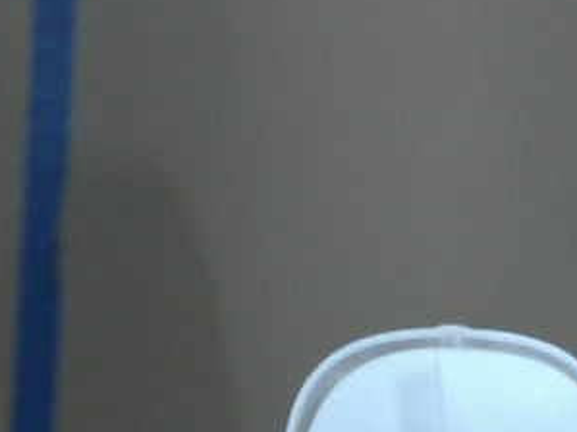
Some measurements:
Q: Roughly how far is point (383, 280) from point (112, 205) in the actual scene, in cm? Tell me briefly.
A: Measured point to point, point (383, 280) and point (112, 205) are 7.0cm apart.
Q: Find the depth of point (383, 280). Measure in cm. Tell me briefly.
A: Relative to the camera, point (383, 280) sits at a depth of 23.1cm.
Q: Is the gap between the camera and point (259, 415) smaller than 30cm? Yes or no?
A: Yes
Q: Let me know the depth of point (446, 99). Measure in cm. Tell me briefly.
A: The depth of point (446, 99) is 23.4cm.
Q: Distance from point (259, 415) to point (330, 211), in cm? Tell me briefly.
A: Measured point to point, point (330, 211) and point (259, 415) are 5.4cm apart.
Q: What's the camera depth reading for point (168, 211), in cm? Tell me briefly.
A: Relative to the camera, point (168, 211) sits at a depth of 22.5cm.
Q: How far away from the viewer does point (112, 205) sit, in cm? Tell me briefly.
A: Point (112, 205) lies at roughly 22.3cm from the camera.
Q: How far back from the lens is point (330, 211), in cm? Tell me briefly.
A: Point (330, 211) has a depth from the camera of 23.0cm.
